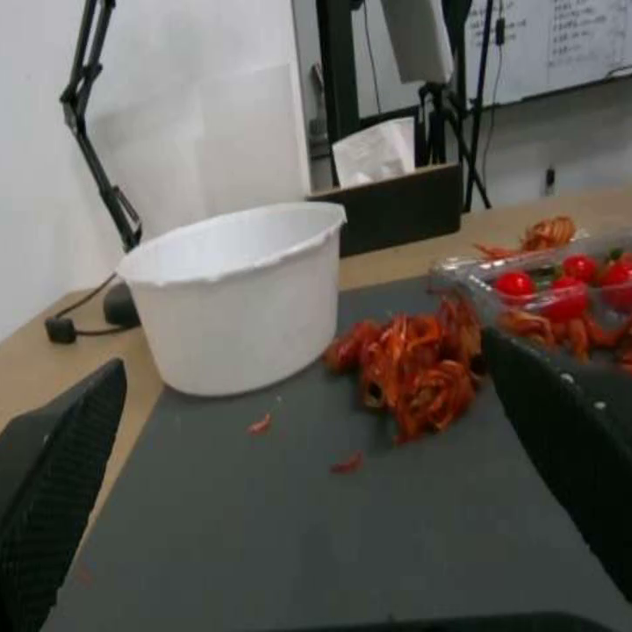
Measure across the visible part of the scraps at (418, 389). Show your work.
True size ≈ 9.1 cm
Edge pixels: (393, 317), (433, 431)
Size in the image = √((433 - 393)² + (431 - 317)²) = 121 px
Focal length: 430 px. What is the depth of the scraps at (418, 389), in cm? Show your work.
Depth = focal length × true size / size in the image = 430 × 9.1 / 121 = 32.3 cm
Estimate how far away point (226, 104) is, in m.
0.730
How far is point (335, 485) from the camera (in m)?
0.276
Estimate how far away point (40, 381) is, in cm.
52.9
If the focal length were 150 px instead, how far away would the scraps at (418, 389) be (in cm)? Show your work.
Depth = focal length × true size / size in the image = 150 × 9.1 / 121 = 11.3 cm
